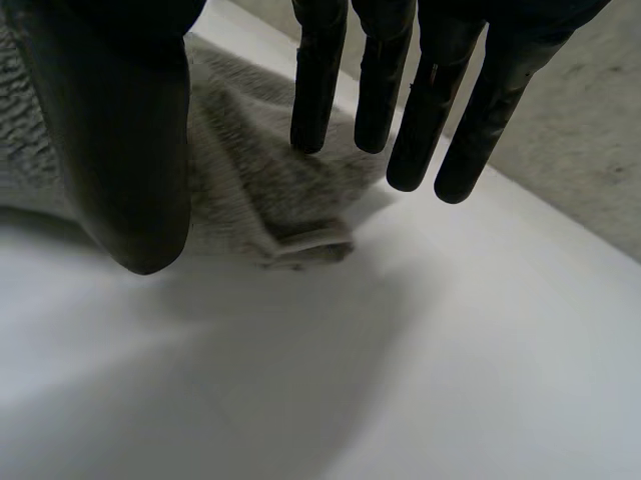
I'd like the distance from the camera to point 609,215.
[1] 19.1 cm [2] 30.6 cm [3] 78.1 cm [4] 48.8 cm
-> 4
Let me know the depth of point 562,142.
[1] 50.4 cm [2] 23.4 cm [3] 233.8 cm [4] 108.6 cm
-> 1
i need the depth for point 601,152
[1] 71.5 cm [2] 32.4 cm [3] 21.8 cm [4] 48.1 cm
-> 4
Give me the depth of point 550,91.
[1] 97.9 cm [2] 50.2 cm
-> 2
